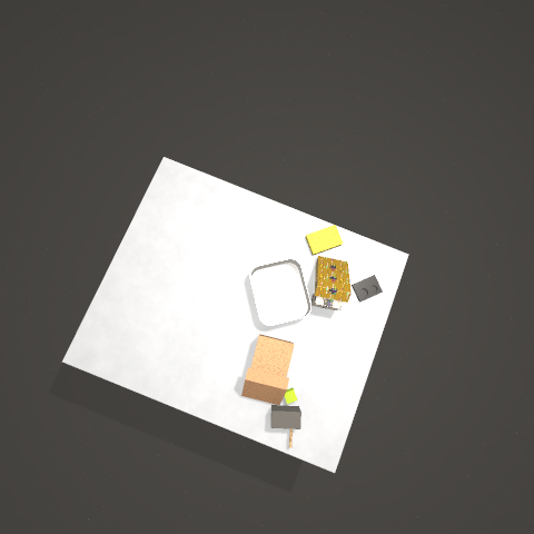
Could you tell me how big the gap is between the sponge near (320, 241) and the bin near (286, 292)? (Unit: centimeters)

6

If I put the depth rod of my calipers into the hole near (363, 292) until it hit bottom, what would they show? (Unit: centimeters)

1

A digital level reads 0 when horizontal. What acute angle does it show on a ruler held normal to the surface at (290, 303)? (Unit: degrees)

90

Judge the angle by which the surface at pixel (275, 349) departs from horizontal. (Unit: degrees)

0

